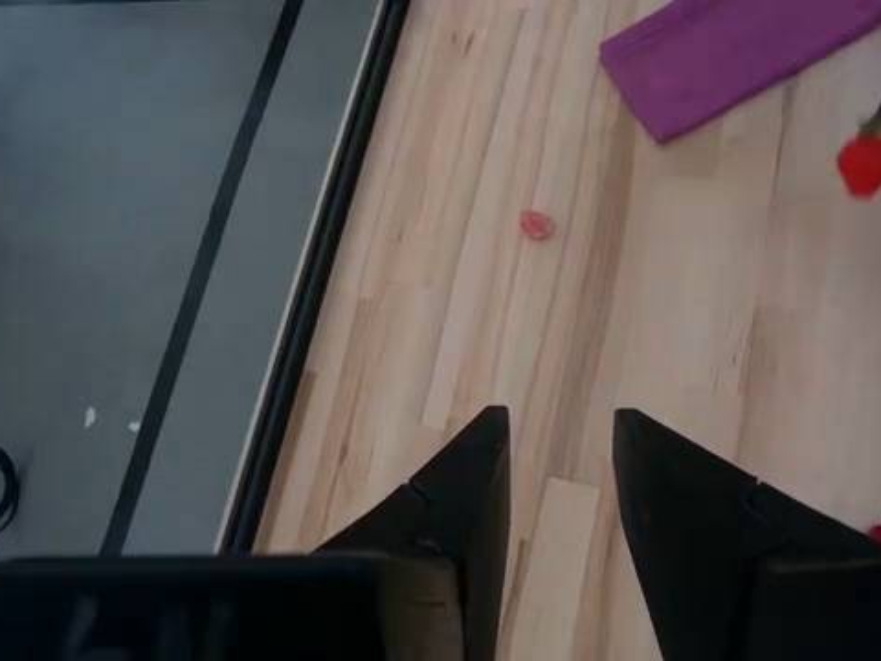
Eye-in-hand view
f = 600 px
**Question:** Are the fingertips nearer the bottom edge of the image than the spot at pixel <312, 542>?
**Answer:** no

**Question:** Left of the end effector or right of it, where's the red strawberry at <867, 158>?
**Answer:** right

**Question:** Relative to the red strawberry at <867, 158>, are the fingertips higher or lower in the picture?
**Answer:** lower

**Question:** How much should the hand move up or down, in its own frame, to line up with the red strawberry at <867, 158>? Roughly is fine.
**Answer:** up 0.03 m

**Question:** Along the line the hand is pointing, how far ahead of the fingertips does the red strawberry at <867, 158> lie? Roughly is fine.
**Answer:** 0.31 m

